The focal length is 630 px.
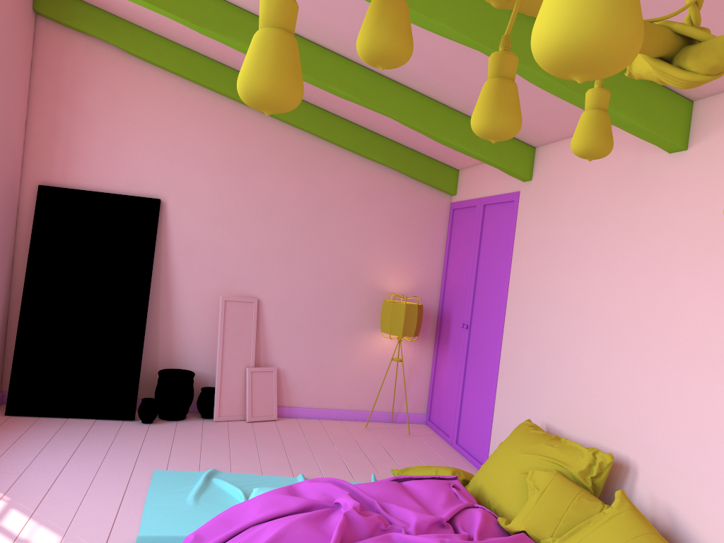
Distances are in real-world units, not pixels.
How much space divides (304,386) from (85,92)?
3774 mm

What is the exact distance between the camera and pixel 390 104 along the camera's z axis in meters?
5.05

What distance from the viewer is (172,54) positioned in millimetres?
6297

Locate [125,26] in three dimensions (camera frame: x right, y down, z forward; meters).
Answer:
(-2.33, -2.49, 6.18)

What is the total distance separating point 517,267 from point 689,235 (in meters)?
2.02

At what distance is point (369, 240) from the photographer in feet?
23.0

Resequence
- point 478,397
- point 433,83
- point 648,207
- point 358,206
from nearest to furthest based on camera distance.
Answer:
point 648,207
point 433,83
point 478,397
point 358,206

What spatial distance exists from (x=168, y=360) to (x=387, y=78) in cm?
367

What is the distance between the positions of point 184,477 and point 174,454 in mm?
554

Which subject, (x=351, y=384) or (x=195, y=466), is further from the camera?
(x=351, y=384)

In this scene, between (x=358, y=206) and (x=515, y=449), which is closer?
(x=515, y=449)

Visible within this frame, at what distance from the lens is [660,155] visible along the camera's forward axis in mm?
3824

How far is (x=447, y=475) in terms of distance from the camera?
177 inches

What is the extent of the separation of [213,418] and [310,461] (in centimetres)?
140

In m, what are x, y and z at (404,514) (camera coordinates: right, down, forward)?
(0.24, 1.34, 3.57)

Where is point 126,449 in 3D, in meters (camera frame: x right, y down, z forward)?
(-2.00, 1.44, 5.31)

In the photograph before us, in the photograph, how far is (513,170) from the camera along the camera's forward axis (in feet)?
17.5

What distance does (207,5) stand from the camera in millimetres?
4694

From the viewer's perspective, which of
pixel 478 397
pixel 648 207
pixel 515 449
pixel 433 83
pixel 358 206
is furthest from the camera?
pixel 358 206

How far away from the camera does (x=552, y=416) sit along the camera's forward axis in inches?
185

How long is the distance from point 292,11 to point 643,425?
3.54m

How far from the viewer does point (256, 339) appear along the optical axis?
678 cm
